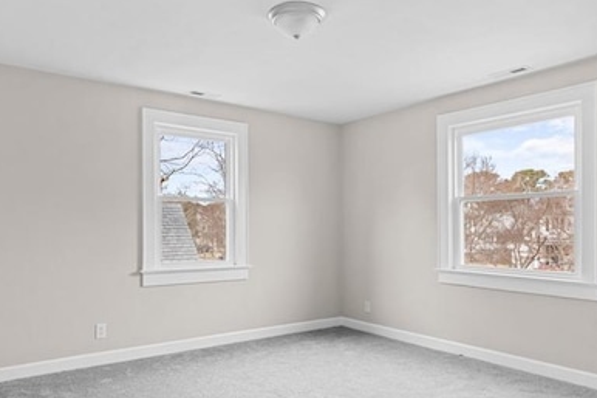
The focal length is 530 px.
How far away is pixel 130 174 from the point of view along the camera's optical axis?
181 inches

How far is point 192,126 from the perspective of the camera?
501 centimetres

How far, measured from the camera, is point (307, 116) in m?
5.83

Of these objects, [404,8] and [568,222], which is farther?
[568,222]

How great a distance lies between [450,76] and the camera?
4.39 metres

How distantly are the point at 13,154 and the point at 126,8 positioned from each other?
1688 mm

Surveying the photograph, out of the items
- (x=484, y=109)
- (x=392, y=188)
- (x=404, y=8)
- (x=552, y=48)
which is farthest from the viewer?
(x=392, y=188)

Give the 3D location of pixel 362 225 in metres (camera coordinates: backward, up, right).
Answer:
(-5.86, -0.30, 0.71)

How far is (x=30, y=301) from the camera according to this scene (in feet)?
13.1

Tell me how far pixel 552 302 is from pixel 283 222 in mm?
2723

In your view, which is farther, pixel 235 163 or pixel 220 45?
pixel 235 163

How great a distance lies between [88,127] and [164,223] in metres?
1.07

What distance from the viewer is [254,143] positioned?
5479 mm

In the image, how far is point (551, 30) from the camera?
3.41 metres

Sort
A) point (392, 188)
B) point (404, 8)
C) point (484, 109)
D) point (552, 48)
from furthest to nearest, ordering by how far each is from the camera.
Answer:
point (392, 188)
point (484, 109)
point (552, 48)
point (404, 8)

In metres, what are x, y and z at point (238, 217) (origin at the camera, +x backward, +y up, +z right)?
(-5.30, -0.20, -0.60)

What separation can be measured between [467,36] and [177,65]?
2083 mm

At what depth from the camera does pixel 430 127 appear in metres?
5.13

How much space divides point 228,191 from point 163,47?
1.90 m

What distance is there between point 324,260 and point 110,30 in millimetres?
3488

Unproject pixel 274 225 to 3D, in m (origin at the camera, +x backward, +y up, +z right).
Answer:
(-5.60, -0.29, -0.26)

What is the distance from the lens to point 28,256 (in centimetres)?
400

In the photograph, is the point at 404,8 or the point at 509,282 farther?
the point at 509,282
